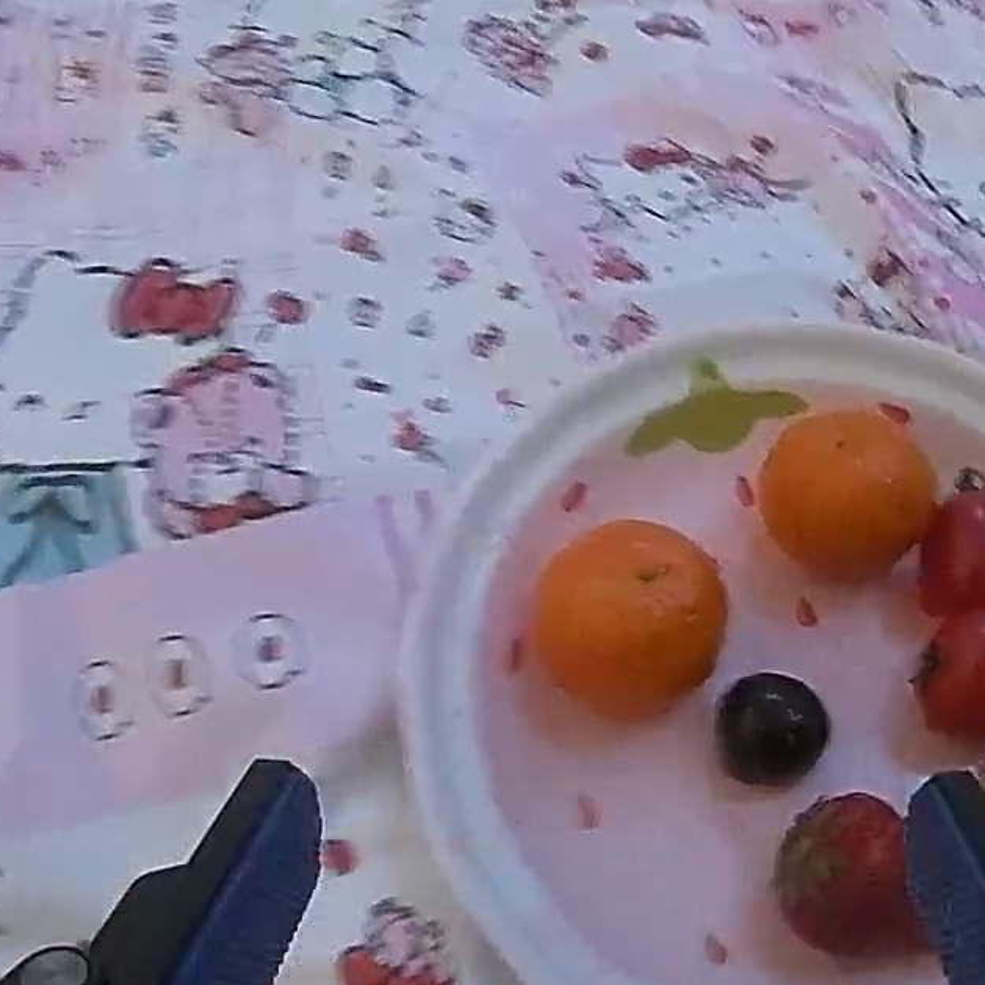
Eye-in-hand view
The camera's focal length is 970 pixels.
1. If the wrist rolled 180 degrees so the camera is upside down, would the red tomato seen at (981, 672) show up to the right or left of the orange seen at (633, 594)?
left
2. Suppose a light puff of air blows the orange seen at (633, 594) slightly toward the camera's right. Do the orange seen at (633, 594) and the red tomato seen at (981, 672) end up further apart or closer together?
closer together
